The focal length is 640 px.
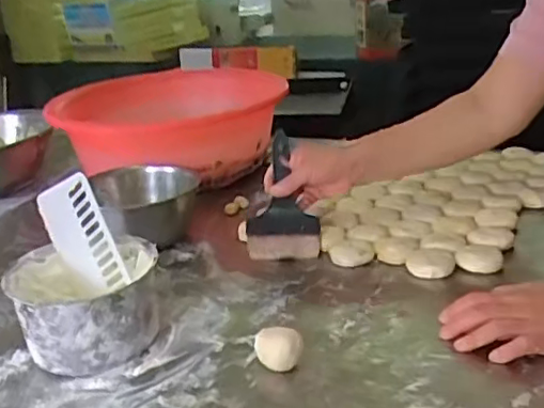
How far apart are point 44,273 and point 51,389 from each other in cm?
13.4

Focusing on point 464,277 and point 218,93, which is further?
point 218,93

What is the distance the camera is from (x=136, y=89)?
1.365 m

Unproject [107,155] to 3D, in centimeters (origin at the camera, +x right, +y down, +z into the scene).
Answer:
(-28.9, -8.5, 112.5)

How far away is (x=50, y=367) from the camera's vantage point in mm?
639

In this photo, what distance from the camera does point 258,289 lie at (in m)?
0.774

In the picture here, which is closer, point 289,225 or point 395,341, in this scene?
point 395,341

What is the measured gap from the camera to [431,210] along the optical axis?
0.905 metres

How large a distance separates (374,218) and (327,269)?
13.4 cm

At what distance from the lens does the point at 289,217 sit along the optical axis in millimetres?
863

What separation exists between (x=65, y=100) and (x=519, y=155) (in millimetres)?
859

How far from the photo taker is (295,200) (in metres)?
0.891

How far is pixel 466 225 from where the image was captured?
847mm

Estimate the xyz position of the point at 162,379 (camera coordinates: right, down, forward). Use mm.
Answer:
(-106, 170, 620)

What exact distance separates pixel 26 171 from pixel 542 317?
89.8 cm

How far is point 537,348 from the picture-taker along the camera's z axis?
1.932 ft

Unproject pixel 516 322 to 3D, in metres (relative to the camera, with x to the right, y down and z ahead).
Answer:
(0.236, 0.114, 0.609)

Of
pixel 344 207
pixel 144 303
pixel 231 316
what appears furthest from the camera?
pixel 344 207

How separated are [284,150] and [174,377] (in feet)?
1.263

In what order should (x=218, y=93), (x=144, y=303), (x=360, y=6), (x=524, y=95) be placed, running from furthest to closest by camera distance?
(x=360, y=6) → (x=218, y=93) → (x=524, y=95) → (x=144, y=303)

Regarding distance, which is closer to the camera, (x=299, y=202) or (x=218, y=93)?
(x=299, y=202)

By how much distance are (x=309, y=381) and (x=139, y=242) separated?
24.7 cm

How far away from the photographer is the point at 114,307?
2.045 feet
